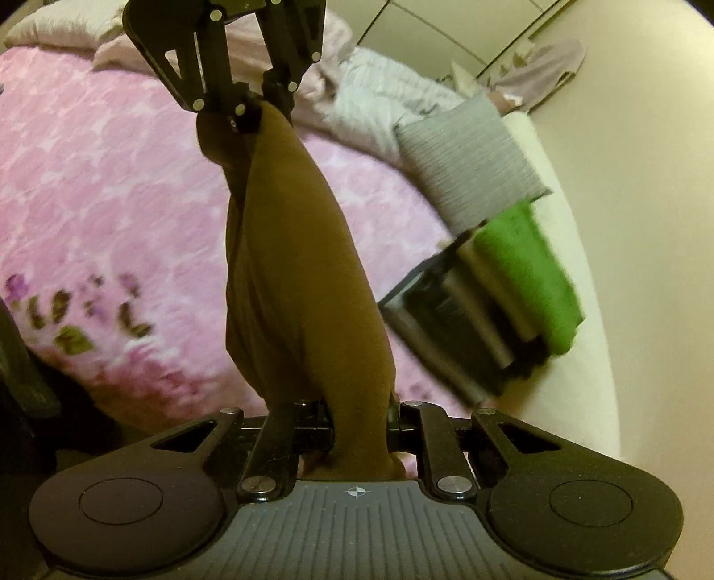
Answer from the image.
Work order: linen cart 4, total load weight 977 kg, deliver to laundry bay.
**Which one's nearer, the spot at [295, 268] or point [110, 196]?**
In this photo, of the spot at [295, 268] and point [110, 196], the one closer to the camera is the spot at [295, 268].

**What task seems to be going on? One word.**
Folding

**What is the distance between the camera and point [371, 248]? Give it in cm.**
From the lens, point [371, 248] is about 84.0 centimetres away.

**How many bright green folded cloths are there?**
There is one bright green folded cloth.

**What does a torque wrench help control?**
It helps control how tightly a bolt or nut is fastened.

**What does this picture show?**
A gripper holds a brown cloth over a bed with a pink floral cover, with a stack of folded fabrics and pillows nearby.

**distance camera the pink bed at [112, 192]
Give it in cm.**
The pink bed at [112, 192] appears at a camera distance of 56.4 centimetres.

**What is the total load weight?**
The total load weight is 977 kg.

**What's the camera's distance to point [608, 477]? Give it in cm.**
The camera sees point [608, 477] at a depth of 4.9 centimetres.

